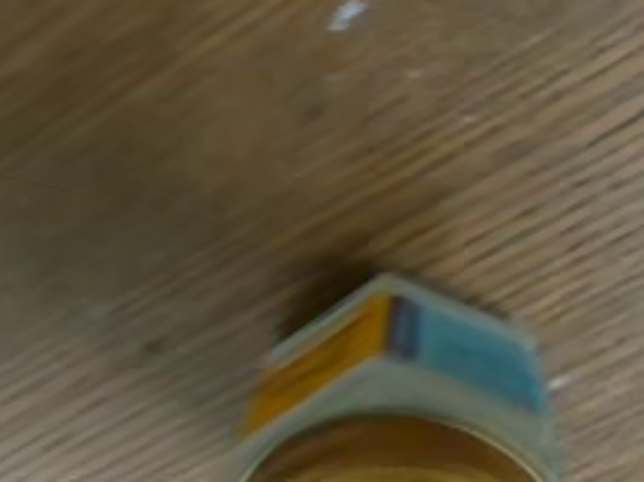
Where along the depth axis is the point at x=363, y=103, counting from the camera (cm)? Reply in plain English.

The point at x=363, y=103 sits about 13.3 cm away.

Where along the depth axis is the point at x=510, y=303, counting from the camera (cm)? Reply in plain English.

The point at x=510, y=303 sits about 14.0 cm away.

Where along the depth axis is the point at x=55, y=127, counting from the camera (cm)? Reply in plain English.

The point at x=55, y=127 sits about 13.9 cm away.

